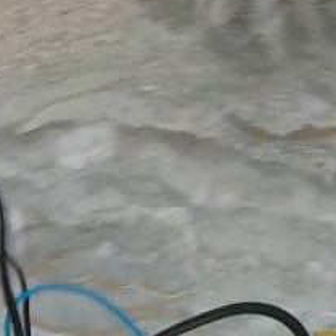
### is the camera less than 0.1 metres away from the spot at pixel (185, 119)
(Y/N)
N.

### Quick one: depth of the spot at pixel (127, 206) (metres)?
0.229 metres.

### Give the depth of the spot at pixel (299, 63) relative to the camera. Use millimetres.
210 millimetres.

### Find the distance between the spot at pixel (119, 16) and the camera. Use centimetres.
23.7 centimetres.

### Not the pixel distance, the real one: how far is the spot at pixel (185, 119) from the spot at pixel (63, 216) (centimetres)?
5.6 centimetres.

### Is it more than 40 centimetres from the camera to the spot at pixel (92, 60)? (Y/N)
N.

